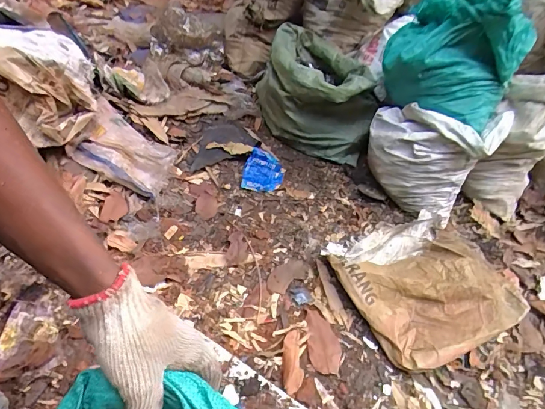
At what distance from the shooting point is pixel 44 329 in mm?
781

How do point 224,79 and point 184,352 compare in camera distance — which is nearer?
point 184,352

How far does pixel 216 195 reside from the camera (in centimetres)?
113.4

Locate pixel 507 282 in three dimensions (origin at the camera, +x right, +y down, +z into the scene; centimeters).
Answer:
(60.4, 20.2, 99.0)

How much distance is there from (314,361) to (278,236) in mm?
358

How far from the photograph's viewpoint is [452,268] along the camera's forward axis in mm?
909

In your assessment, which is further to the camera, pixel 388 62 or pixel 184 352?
pixel 388 62

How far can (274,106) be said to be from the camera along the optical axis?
4.357 ft

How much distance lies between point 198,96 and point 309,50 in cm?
43.2

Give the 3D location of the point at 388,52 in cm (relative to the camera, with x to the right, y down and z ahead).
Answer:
(33.0, -43.1, 109.3)

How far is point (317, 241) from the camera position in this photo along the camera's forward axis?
1064 mm

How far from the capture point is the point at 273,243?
3.428ft

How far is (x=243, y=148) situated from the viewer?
1.262 m

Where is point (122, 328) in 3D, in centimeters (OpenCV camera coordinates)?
(-11.8, 9.8, 30.3)

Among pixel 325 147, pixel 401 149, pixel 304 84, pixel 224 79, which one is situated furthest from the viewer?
pixel 224 79

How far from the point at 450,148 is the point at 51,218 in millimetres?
942

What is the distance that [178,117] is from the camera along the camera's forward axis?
1.325 m

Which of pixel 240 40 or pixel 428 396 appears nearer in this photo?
pixel 428 396

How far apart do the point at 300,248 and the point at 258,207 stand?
17.6cm

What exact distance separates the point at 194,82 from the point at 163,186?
1.607 ft

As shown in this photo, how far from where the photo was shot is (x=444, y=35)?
95.1cm

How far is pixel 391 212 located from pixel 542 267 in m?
0.422

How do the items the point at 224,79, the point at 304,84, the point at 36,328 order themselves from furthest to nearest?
the point at 224,79
the point at 304,84
the point at 36,328
